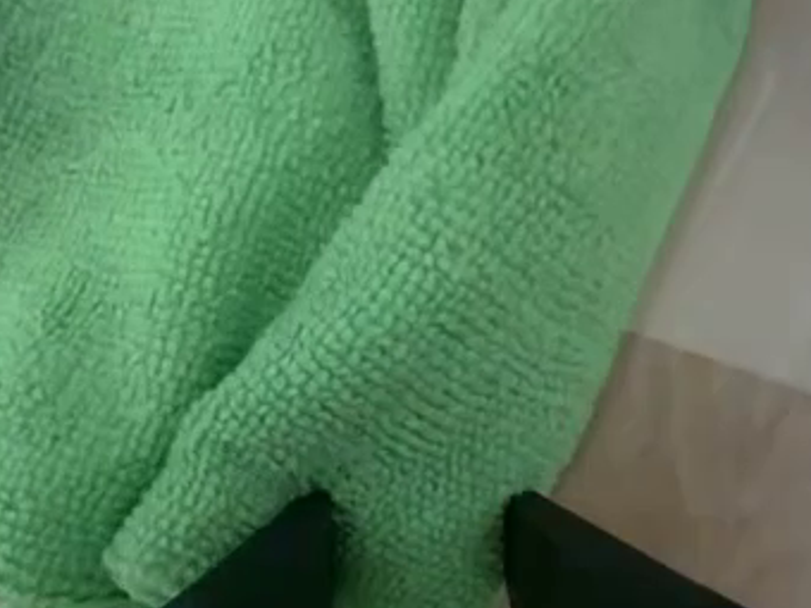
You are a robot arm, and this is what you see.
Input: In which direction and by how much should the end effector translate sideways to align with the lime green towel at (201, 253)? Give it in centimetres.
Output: Roughly 3.0 cm left for the lime green towel at (201, 253).
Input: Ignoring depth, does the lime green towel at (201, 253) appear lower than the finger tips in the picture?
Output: No.
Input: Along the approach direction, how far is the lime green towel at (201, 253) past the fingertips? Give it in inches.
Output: 0.6 in forward.
